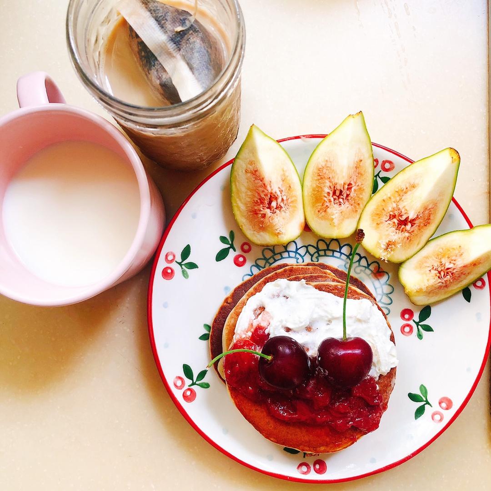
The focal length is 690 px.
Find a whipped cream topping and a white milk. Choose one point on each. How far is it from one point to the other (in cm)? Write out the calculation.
Whipped cream topping: pixel (316, 320), depth: about 32.9 cm
White milk: pixel (72, 212), depth: about 32.7 cm
Difference across the image: about 12.6 cm
Depth difference = 32.9 - 32.7 = 0.2 cm
Straight-line distance = sqrt(difference across the image^2 + depth difference^2) = sqrt(12.6^2 + 0.2^2) = 12.6 cm
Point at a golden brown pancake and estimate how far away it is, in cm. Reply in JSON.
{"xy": [303, 429], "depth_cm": 33.9}
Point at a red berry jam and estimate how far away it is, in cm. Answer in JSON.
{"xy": [304, 395], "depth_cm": 32.5}
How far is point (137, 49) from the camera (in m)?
0.31
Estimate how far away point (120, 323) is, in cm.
37.4
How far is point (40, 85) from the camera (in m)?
0.30
